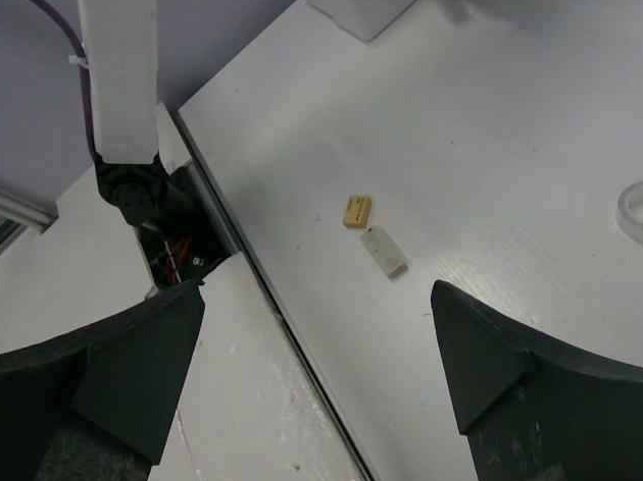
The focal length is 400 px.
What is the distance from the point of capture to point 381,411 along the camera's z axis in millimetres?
327

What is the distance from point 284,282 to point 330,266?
55 millimetres

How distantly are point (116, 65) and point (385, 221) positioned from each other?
27.6cm

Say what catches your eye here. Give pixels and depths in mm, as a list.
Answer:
- whitish eraser [384, 251]: 380 mm
- tan eraser [355, 210]: 414 mm

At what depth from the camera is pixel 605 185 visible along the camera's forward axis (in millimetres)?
315

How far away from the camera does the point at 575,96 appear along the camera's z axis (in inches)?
14.14

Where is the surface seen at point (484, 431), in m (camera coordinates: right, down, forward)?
(0.040, 0.047, 0.098)

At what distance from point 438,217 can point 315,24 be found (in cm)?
40.0

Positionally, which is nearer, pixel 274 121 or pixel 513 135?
pixel 513 135

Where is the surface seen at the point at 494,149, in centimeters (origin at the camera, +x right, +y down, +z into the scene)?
(16.5, -8.7, 37.6)

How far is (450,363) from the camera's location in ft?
0.411

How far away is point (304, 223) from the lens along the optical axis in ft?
1.480

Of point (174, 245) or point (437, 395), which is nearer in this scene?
point (437, 395)

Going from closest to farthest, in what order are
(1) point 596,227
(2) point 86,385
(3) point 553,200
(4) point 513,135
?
(2) point 86,385, (1) point 596,227, (3) point 553,200, (4) point 513,135

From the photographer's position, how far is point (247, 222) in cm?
49.6

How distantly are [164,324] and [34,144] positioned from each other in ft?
2.343

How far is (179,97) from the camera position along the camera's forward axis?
2.364ft

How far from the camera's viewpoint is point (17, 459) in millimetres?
67
